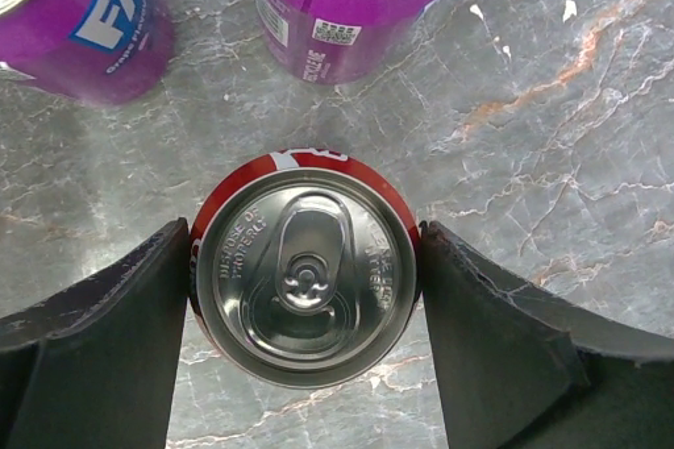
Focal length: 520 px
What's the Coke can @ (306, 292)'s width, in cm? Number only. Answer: 5.5
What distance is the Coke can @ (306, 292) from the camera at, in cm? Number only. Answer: 12.3
